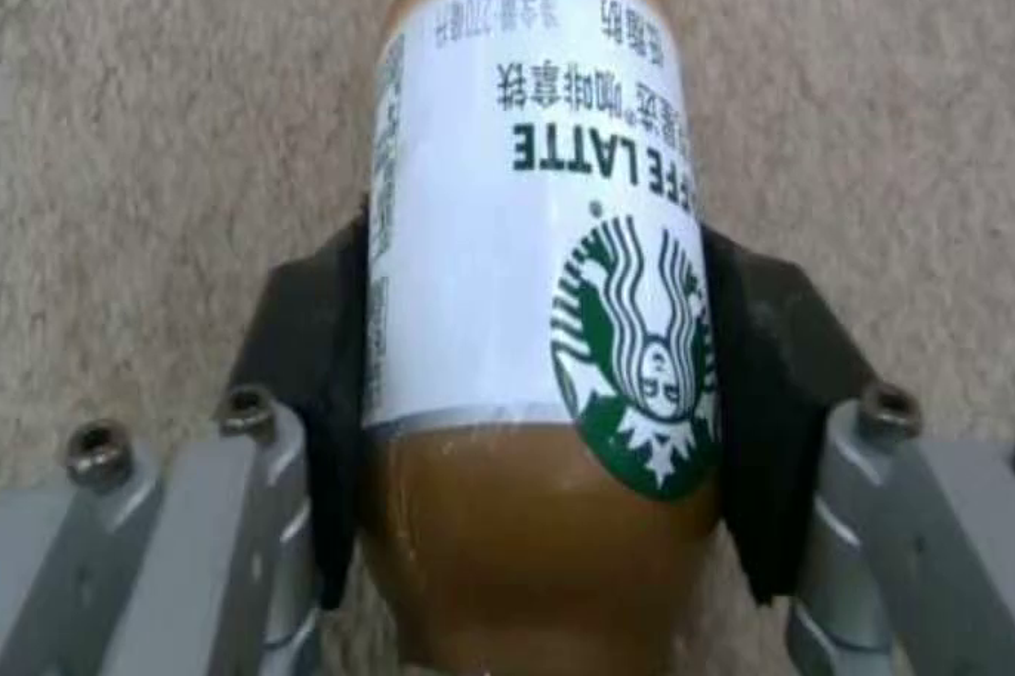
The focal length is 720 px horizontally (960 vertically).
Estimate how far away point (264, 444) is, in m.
0.080
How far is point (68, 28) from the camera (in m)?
0.170
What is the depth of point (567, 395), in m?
0.087
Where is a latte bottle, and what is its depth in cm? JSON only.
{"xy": [543, 410], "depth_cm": 8.7}
